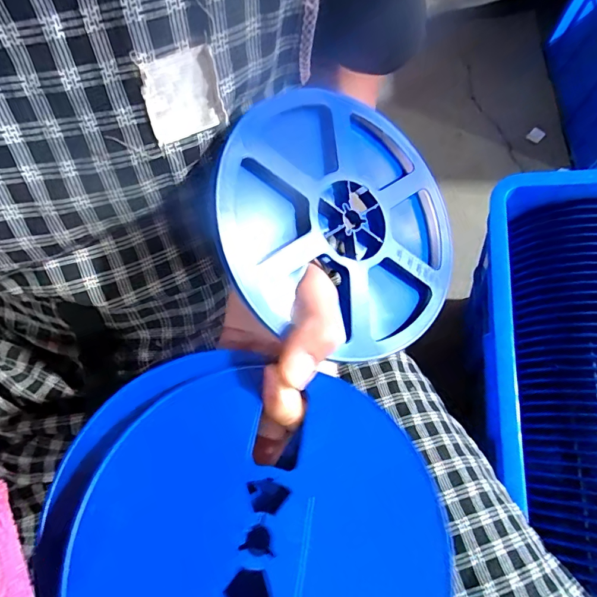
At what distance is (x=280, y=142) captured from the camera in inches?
9.72

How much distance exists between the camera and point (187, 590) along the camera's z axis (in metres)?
0.189

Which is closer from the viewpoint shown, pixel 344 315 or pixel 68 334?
pixel 344 315

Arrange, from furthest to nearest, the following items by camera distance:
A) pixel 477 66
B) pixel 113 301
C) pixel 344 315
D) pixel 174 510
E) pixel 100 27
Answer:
pixel 477 66 > pixel 113 301 > pixel 344 315 > pixel 174 510 > pixel 100 27

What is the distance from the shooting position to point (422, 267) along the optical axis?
0.284 m

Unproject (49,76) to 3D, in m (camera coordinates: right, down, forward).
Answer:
(-0.117, -0.104, 0.195)

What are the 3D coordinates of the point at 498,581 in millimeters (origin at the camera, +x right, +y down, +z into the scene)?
(131, 184, 272)

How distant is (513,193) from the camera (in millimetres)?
513

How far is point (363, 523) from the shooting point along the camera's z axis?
0.197 meters

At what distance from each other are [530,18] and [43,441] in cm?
135.1

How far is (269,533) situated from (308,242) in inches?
6.08

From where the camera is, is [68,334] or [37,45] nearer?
[37,45]

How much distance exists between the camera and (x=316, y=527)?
0.198 m

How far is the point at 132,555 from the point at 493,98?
4.081 feet

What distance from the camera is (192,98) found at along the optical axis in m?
0.213

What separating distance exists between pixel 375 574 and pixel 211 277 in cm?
20.4

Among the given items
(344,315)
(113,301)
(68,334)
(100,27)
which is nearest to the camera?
(100,27)

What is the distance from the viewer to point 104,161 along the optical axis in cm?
22.2

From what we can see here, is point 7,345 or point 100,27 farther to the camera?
point 7,345

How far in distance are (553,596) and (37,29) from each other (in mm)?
432

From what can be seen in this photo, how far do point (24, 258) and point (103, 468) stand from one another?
0.442ft

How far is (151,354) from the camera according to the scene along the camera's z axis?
1.129 ft

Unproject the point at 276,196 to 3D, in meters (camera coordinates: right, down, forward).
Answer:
(-0.013, -0.059, 0.242)
